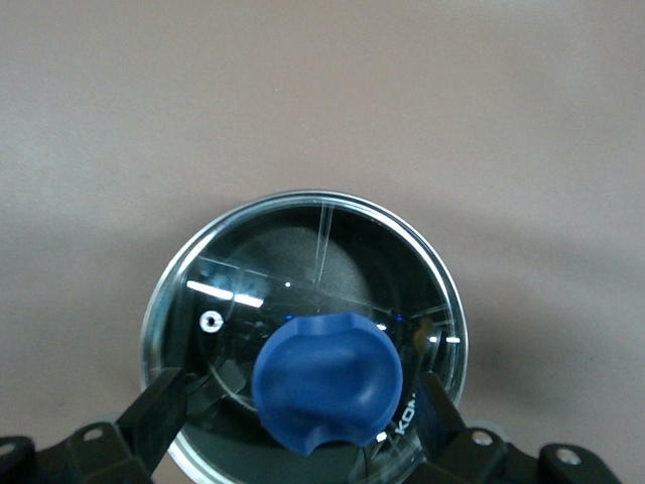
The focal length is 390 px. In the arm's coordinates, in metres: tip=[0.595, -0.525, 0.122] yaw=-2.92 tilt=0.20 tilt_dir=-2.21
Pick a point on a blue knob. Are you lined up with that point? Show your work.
Blue knob: pixel (328, 375)
Going straight down, the gripper lands at: (301, 394)
Offset right in the image ≈ 0.010 m
Offset up in the image ≈ 0.009 m
Image right, in the arm's axes = (cos(yaw), sin(yaw)) = (cos(-2.92), sin(-2.92)) = (-0.976, -0.220)
Image up, in the arm's axes = (-sin(yaw), cos(yaw)) = (0.220, -0.976)
Move = offset right × image right + offset up × image up = 0.010 × (-0.976, -0.220) + 0.009 × (0.220, -0.976) = (-0.008, -0.011) m
Target = tip + move = (0.595, -0.525) + (-0.008, -0.011) = (0.587, -0.536) m
Distance to move = √((-0.008)² + (-0.011)²) = 0.014 m
Lined up (within 0.02 m)? 0.014 < 0.02, so yes
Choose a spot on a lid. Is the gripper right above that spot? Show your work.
Lid: pixel (289, 256)
Going straight down, the gripper lands at: (301, 394)
Offset right in the image ≈ 0.002 m
Offset up in the image ≈ 0.060 m
Image right, in the arm's axes = (cos(yaw), sin(yaw)) = (cos(-2.92), sin(-2.92)) = (-0.976, -0.220)
Image up, in the arm's axes = (-sin(yaw), cos(yaw)) = (0.220, -0.976)
Move = offset right × image right + offset up × image up = 0.002 × (-0.976, -0.220) + 0.060 × (0.220, -0.976) = (0.011, -0.059) m
Target = tip + move = (0.595, -0.525) + (0.011, -0.059) = (0.606, -0.584) m
Distance to move = √(0.011² + (-0.059)²) = 0.060 m
Lined up (within 0.02 m)? 0.060 ≥ 0.02, so no
